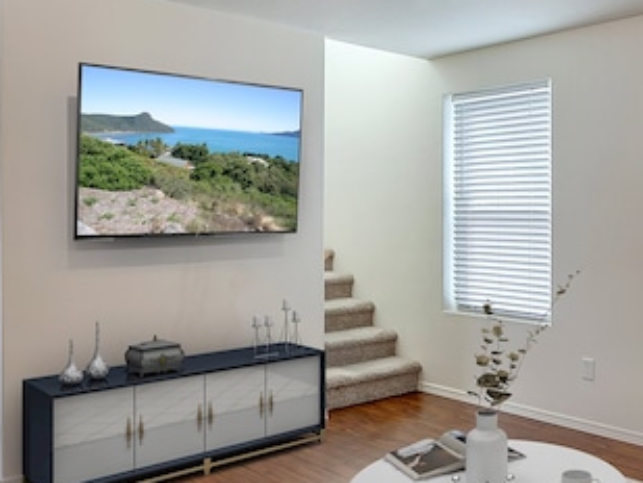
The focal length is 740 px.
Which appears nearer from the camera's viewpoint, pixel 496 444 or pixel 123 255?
pixel 496 444

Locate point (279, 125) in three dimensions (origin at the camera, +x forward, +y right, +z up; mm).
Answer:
(4469, -231, 685)

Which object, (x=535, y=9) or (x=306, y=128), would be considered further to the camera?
(x=306, y=128)

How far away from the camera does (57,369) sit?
384 cm

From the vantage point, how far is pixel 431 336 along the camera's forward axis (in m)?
5.41

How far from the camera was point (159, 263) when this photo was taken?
164 inches

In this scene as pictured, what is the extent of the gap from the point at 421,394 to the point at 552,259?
5.01ft

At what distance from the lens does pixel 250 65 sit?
4.45 meters

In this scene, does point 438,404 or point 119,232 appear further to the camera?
point 438,404

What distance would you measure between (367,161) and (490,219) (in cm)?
135

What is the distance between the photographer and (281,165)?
4514 mm

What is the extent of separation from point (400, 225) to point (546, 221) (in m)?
1.32

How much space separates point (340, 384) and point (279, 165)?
161 centimetres

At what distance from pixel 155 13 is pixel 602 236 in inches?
111

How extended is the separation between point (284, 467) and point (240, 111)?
199 cm

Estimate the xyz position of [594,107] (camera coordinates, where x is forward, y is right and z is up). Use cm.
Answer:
(430, 165, 81)

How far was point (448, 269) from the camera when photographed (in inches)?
208

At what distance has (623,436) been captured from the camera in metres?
4.15

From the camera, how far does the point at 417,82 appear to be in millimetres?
5481

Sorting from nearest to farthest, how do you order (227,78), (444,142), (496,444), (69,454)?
(496,444) < (69,454) < (227,78) < (444,142)

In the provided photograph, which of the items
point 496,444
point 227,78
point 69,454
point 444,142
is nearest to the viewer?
point 496,444

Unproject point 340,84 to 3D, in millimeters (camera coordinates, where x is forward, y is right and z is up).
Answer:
(6252, 177, 1316)

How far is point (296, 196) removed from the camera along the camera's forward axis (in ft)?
15.1
